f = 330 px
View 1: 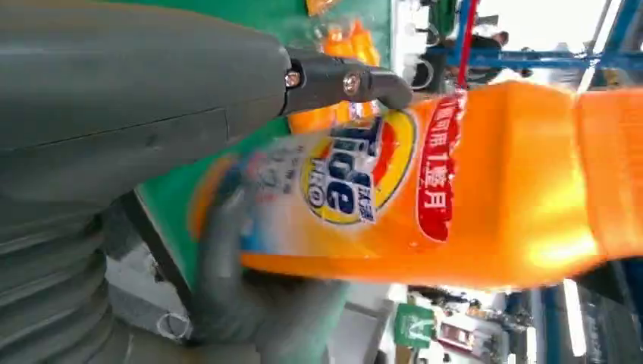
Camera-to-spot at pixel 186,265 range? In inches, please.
It's roughly 13.0 inches from the lens.

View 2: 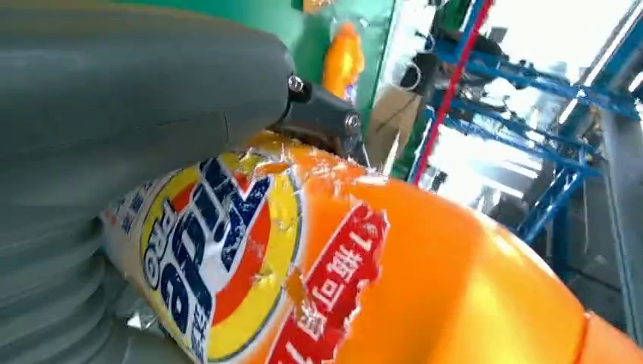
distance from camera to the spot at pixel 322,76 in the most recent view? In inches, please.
I'd estimate 23.0 inches.

